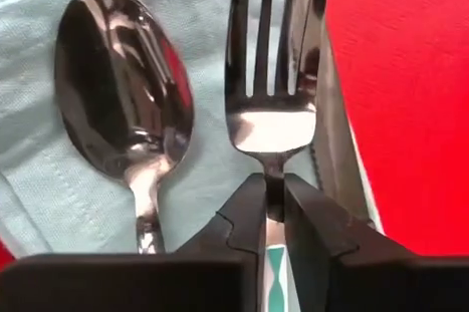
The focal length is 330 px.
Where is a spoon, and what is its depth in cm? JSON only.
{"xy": [125, 81], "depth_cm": 10.0}
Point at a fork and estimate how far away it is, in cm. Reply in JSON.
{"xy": [272, 129], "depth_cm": 10.3}
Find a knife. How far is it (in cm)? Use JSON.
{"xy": [327, 156], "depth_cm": 12.4}
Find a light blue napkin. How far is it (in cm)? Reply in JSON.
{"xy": [5, 101], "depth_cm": 9.5}
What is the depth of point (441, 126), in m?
0.146
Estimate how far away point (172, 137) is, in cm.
10.6
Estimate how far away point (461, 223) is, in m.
0.157
